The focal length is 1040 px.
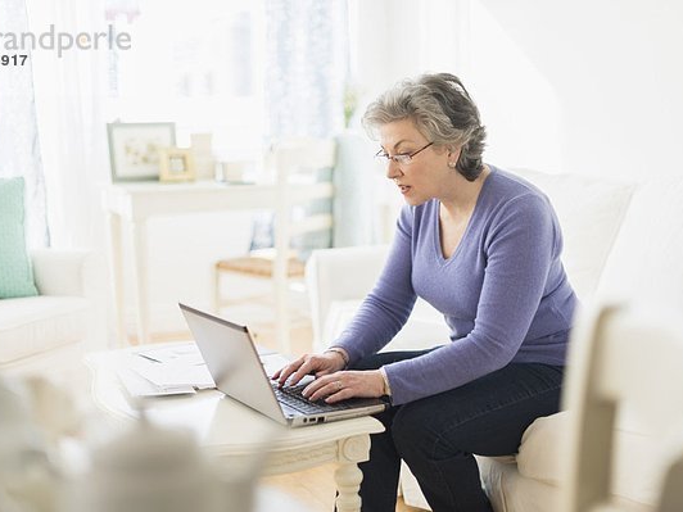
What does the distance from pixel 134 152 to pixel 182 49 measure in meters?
0.86

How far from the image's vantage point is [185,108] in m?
4.74

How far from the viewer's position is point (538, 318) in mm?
2078

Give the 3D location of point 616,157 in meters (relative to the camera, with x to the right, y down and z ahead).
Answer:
(0.94, -0.34, 3.57)

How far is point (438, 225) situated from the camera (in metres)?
2.21

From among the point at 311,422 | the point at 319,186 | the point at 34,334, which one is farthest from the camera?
the point at 319,186

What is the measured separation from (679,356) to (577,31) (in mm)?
3055

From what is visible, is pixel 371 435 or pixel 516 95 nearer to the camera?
pixel 371 435

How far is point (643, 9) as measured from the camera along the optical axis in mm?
3389

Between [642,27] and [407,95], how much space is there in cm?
163

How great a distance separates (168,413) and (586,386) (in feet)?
3.84

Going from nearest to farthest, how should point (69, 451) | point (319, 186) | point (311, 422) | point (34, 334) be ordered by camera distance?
point (69, 451) → point (311, 422) → point (34, 334) → point (319, 186)

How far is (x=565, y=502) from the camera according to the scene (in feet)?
2.72

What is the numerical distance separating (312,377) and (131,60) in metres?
2.86

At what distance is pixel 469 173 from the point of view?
212 centimetres

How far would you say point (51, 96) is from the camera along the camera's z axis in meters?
4.23

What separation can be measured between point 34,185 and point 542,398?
2.78 m

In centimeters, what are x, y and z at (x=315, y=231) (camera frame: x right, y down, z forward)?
(-10, -10, 410)

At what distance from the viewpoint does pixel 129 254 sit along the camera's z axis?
4.62m

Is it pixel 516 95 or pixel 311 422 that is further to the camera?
pixel 516 95

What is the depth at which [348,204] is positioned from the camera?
404cm

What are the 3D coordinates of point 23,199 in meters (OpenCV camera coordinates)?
(-1.04, -0.18, 3.39)
